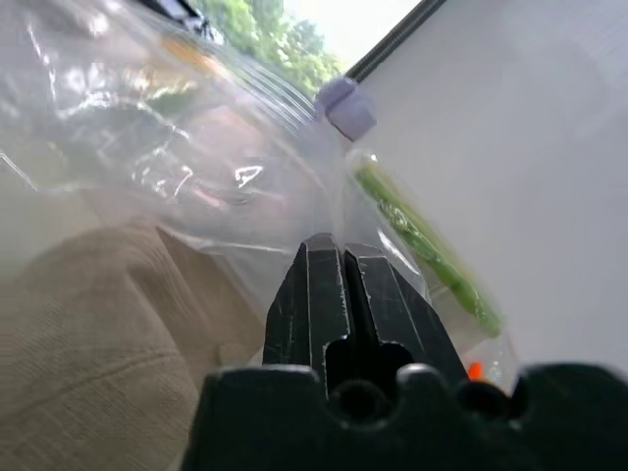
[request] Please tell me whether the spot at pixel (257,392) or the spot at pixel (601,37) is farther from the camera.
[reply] spot at pixel (601,37)
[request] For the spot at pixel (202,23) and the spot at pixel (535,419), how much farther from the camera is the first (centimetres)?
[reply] 42.0
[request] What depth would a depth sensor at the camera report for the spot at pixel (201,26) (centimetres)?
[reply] 46.3
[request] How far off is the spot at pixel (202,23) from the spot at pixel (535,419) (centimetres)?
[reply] 53.2
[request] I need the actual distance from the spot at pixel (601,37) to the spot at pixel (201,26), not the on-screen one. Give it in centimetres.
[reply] 53.3
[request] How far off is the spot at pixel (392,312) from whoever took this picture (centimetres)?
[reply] 7.0
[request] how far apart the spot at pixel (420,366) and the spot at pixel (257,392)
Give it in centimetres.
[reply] 2.7
